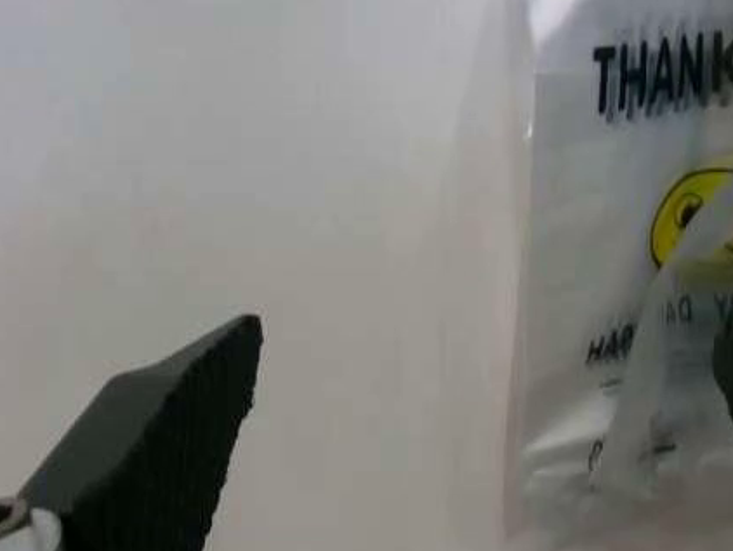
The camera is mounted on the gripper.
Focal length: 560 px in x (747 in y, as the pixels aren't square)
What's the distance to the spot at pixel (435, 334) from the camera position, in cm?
42.8
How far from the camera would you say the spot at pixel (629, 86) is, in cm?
34.4
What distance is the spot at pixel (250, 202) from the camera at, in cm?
40.6
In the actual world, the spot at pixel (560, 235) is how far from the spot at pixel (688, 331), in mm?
136
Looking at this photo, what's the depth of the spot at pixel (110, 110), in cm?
39.4
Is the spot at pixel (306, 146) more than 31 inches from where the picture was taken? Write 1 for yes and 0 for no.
0
